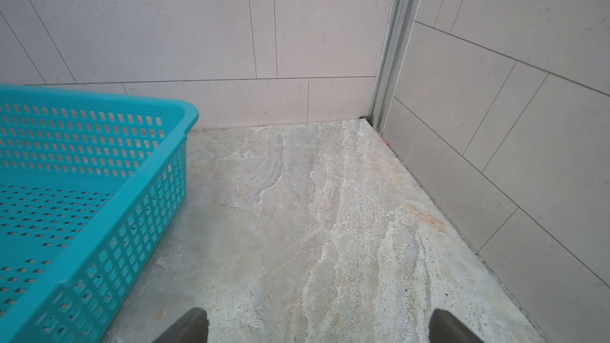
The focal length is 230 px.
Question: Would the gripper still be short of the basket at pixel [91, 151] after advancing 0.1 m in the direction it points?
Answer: yep

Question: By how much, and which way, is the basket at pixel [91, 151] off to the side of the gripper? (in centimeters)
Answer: 29 left

